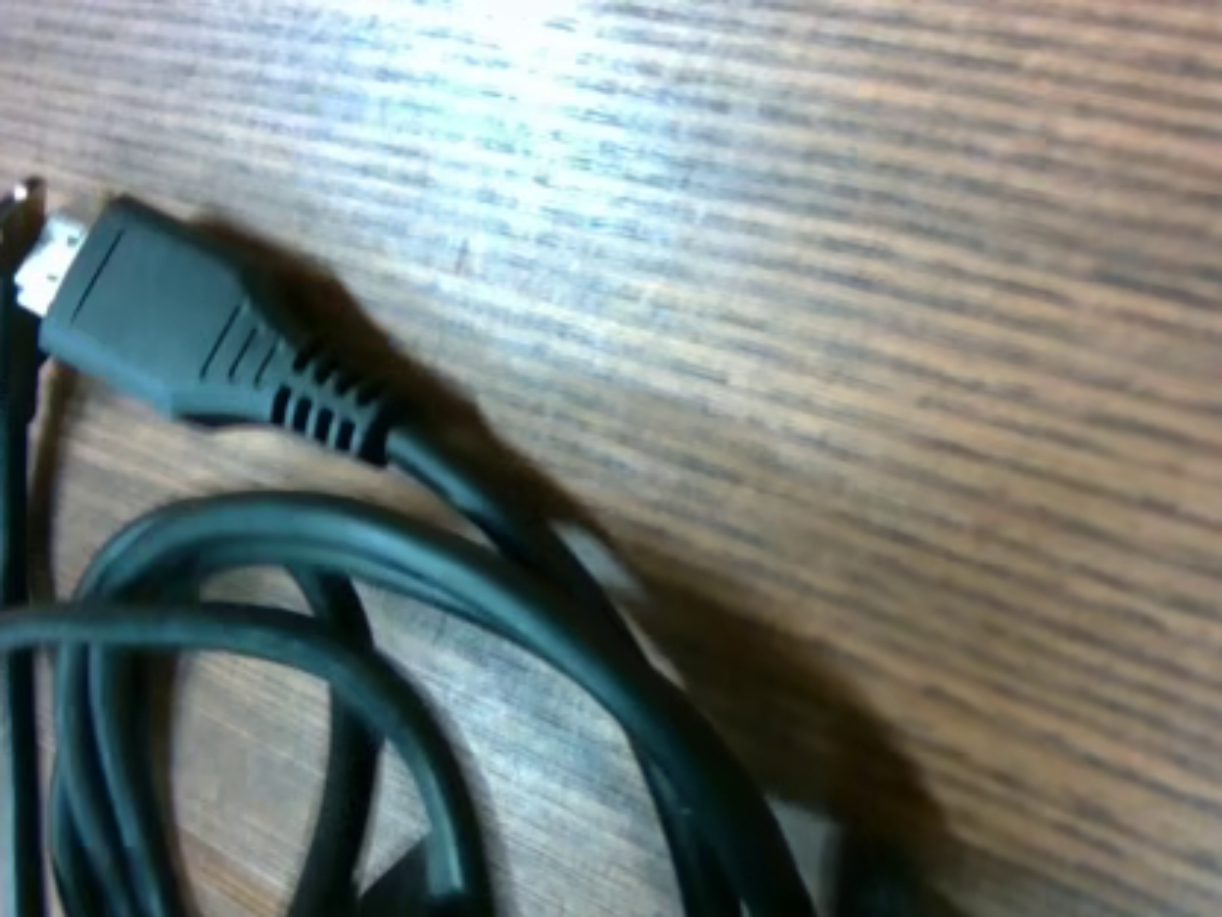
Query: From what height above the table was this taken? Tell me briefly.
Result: The camera is 8.6 centimetres above the table.
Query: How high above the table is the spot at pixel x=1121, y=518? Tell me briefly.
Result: The spot at pixel x=1121, y=518 is 0.0 centimetres above the table.
